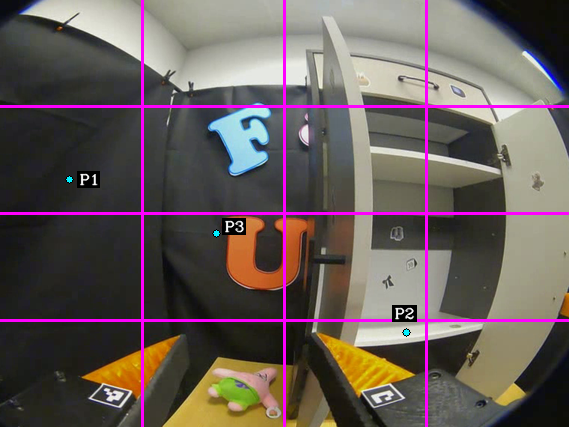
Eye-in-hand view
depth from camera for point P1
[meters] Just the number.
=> 0.421
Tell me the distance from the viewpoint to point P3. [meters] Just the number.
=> 0.828
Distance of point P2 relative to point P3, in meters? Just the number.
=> 0.702
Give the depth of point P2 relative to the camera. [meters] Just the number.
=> 0.422
